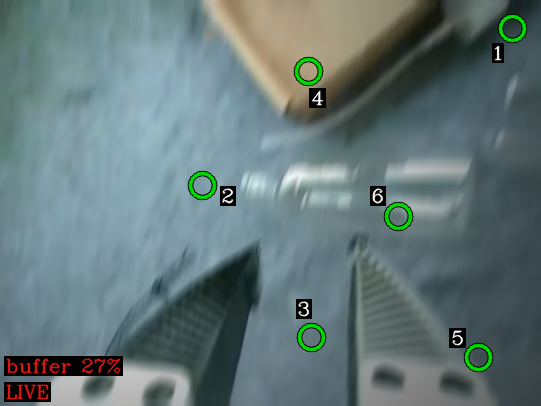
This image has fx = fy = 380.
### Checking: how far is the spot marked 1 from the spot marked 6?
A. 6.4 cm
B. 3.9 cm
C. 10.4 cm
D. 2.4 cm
C

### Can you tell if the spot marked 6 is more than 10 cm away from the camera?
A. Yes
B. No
A

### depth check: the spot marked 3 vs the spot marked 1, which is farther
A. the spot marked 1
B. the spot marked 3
B

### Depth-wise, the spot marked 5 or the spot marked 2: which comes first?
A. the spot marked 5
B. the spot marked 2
A

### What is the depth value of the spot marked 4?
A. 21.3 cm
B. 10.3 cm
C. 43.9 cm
A

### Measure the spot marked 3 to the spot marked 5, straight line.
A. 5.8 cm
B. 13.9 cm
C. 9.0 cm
C

